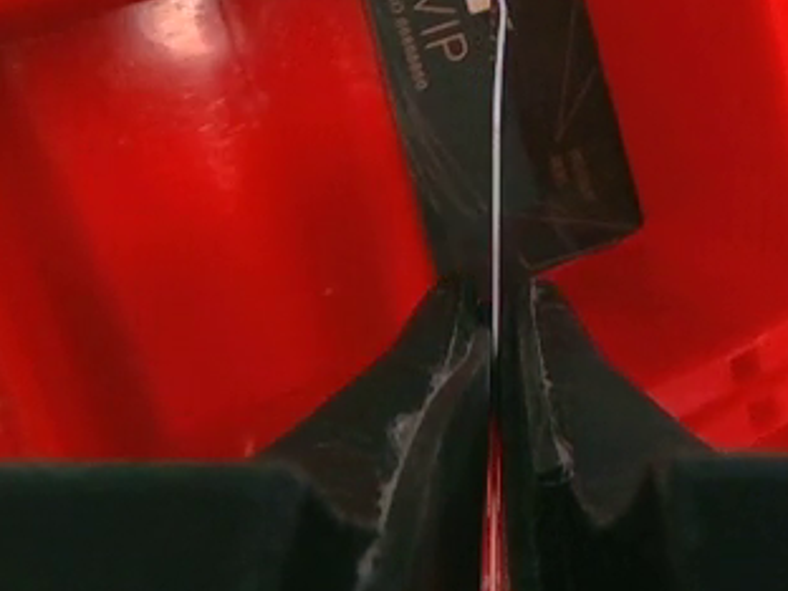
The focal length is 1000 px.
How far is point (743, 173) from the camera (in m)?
0.216
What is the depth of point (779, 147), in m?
0.204
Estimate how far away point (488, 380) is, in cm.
9.9
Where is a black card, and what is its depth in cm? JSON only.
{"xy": [572, 200], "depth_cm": 26.1}
